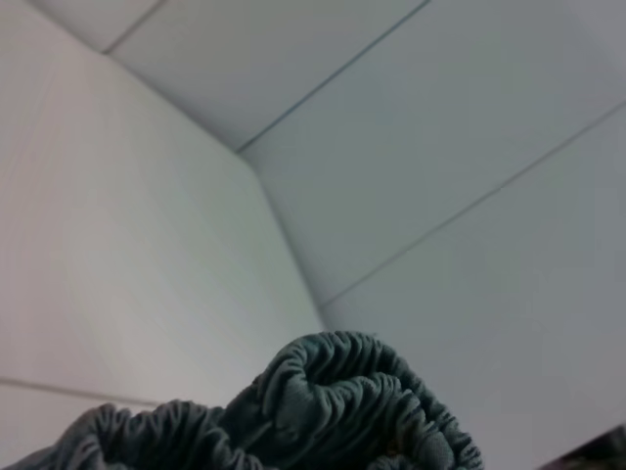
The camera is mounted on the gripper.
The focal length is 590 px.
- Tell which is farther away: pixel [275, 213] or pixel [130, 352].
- pixel [275, 213]
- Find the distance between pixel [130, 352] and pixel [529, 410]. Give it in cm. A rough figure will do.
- 57 cm
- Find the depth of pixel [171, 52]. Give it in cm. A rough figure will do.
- 93 cm
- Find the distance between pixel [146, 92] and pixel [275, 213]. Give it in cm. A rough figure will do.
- 32 cm
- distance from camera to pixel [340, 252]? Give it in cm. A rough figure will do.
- 102 cm
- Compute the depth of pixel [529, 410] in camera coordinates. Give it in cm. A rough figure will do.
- 82 cm
